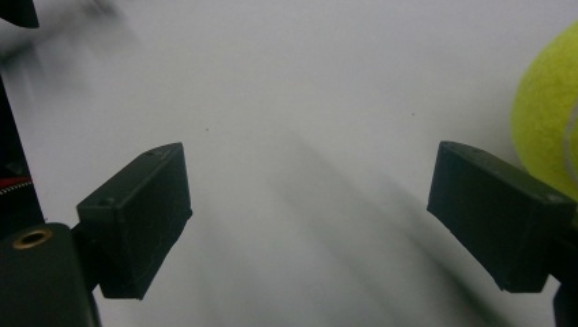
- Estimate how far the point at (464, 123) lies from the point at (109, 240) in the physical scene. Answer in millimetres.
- 137 mm
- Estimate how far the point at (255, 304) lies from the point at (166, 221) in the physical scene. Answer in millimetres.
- 61 mm
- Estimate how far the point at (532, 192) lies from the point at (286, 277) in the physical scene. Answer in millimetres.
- 89 mm
